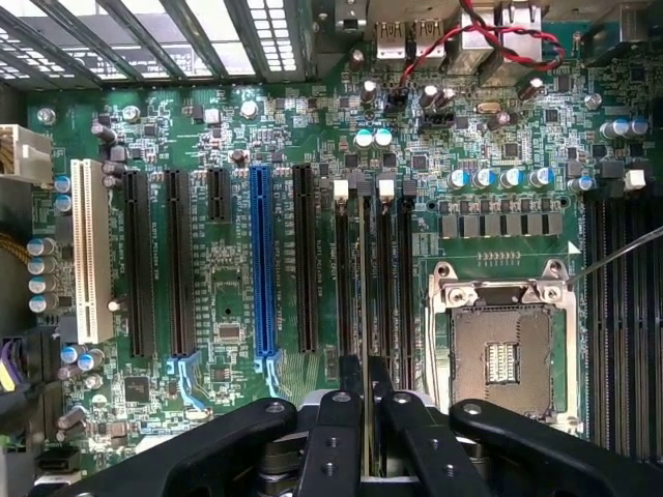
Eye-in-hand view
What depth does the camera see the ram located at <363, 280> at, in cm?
19.3
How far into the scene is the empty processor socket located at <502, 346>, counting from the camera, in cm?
20.2
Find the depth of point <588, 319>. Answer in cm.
20.3
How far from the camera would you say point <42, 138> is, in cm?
19.4
